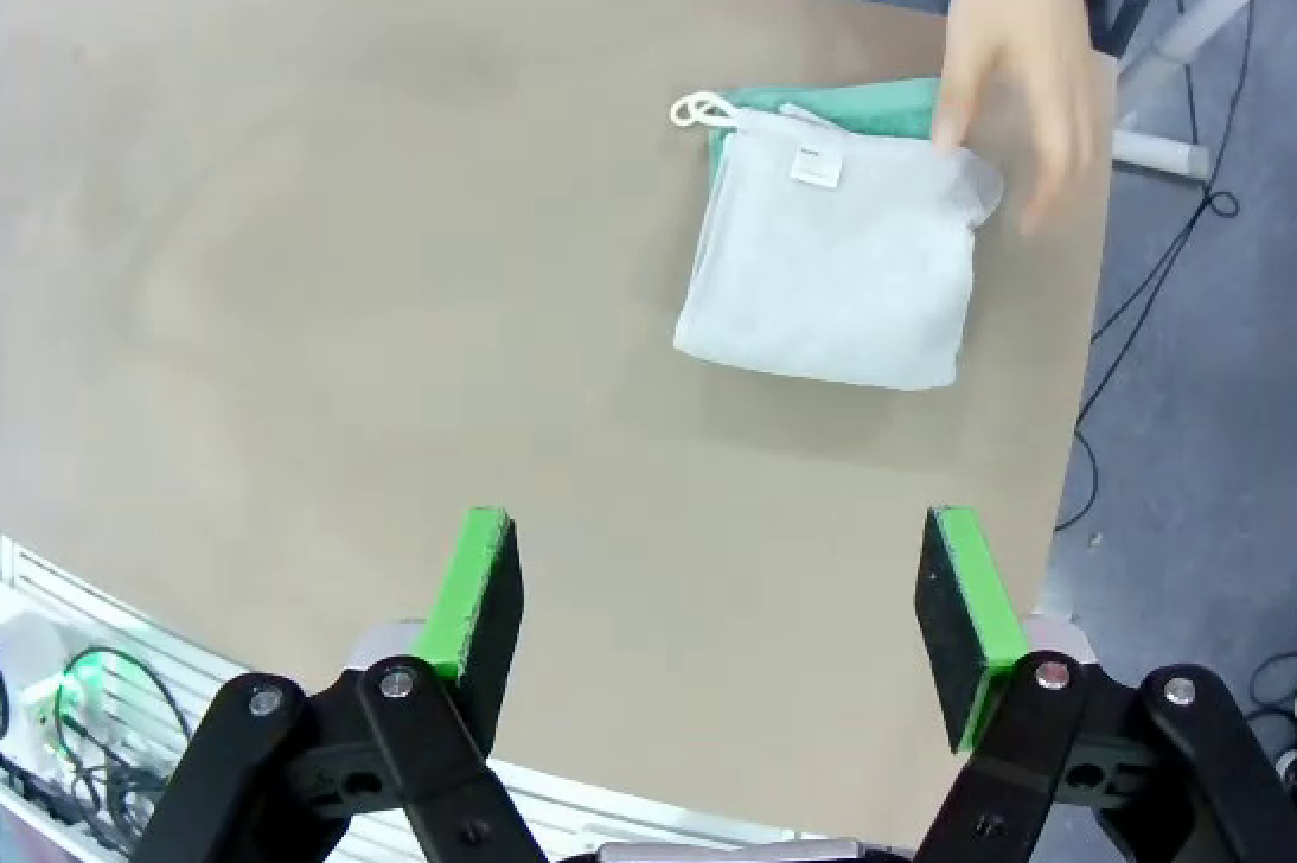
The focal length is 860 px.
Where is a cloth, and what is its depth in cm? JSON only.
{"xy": [831, 276], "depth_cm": 51.0}
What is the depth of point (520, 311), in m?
0.603
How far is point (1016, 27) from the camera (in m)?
0.410
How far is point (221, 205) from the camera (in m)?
0.642
